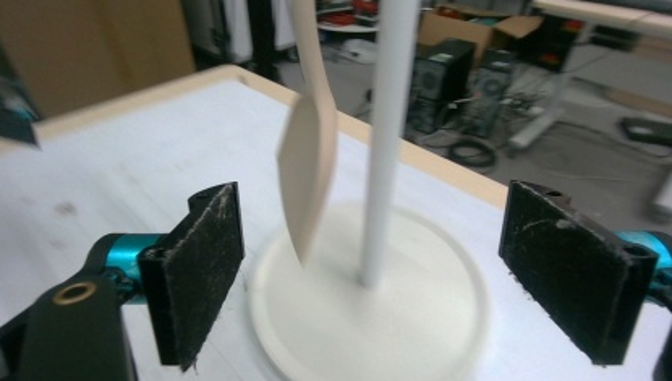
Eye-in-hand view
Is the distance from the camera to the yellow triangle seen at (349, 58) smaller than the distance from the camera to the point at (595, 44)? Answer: I don't see a yellow triangle.
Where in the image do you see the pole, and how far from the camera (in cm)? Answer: (389, 141), 22 centimeters
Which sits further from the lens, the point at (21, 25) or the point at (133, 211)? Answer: I think the point at (21, 25).
